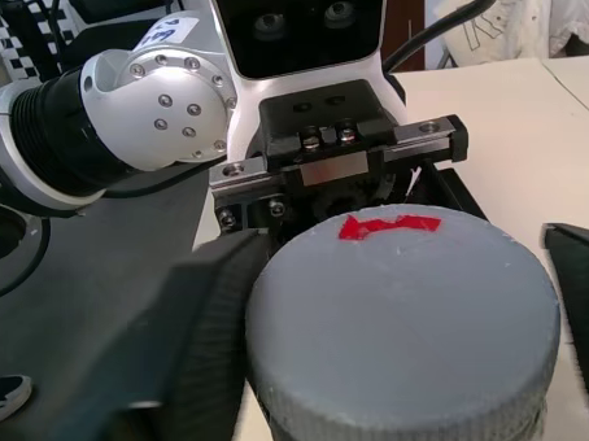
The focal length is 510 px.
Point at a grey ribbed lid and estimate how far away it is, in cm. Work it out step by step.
Location: (404, 344)
Opposite edges: (248, 337), (558, 337)
Size in pixels = 558 - 248 = 310 px
Real size ≈ 4.6 cm
Distance = focal length × real size / size in pixels = 510 × 4.6 / 310 = 7.6 cm
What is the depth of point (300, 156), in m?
0.13
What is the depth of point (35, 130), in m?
0.23
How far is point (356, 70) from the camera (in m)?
0.16
